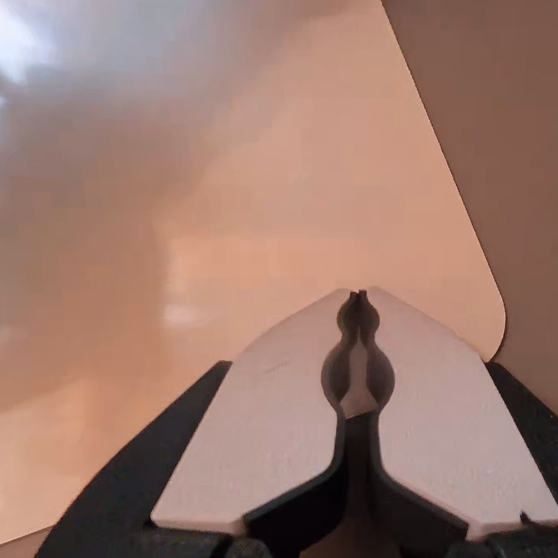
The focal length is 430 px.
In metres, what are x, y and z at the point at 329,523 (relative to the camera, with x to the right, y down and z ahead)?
(0.009, 0.044, 0.072)

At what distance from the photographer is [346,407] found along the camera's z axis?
138 millimetres

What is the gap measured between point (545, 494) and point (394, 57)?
0.525 feet

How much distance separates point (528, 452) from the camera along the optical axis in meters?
0.065

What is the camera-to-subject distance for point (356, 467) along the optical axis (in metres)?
0.133

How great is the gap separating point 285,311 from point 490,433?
3.51 inches

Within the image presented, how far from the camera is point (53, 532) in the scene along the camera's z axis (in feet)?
0.217

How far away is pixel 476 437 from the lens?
70 millimetres

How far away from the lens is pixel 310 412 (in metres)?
0.081

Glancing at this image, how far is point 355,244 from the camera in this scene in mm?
151

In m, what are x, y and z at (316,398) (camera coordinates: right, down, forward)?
(0.008, 0.024, 0.084)

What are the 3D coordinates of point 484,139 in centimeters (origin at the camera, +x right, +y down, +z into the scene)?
(7.7, -5.1, 15.3)

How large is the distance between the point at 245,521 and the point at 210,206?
12.1cm

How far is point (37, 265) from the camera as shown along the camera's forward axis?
0.562ft

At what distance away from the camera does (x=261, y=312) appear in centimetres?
15.2
